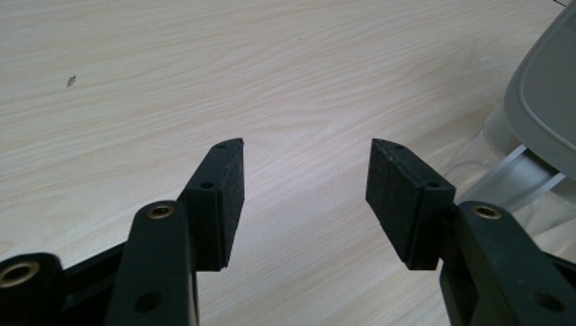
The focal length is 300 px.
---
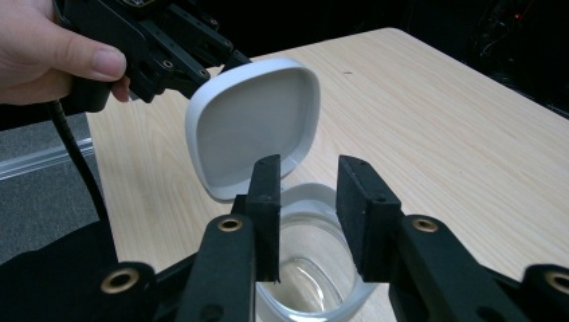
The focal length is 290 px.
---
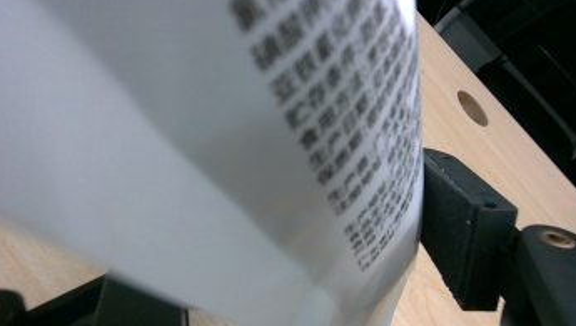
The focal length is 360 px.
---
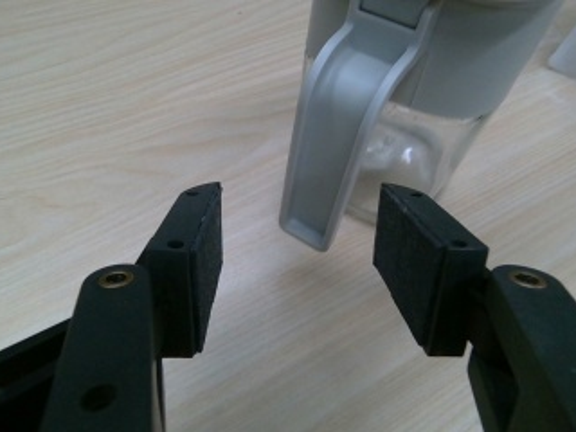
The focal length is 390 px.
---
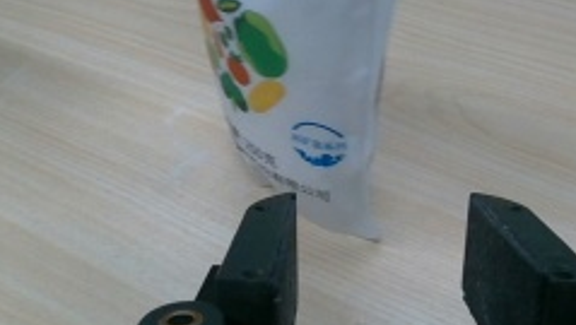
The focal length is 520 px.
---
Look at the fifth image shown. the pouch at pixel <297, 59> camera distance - 14.1 centimeters.
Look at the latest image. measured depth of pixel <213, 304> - 7.6 centimeters.
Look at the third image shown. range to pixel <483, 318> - 23.7 centimeters.
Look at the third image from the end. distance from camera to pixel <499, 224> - 7.1 centimeters.
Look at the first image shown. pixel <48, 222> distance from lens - 18.6 centimeters.
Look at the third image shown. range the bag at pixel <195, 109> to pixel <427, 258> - 23.2 centimeters.
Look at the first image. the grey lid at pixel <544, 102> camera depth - 12.8 centimeters.
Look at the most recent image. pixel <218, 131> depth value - 23.3 centimeters.
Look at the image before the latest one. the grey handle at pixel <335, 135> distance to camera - 11.3 centimeters.
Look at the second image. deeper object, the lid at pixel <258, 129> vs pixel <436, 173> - Pixel <436, 173>.
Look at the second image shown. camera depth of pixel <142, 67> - 16.7 centimeters.
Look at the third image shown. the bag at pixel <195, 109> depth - 3.9 centimeters.
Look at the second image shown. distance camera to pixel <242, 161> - 17.1 centimeters.
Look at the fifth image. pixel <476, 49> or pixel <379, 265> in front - Pixel <379, 265>.
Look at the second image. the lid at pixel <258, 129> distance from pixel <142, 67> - 7.6 centimeters.
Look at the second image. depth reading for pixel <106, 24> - 15.6 centimeters.
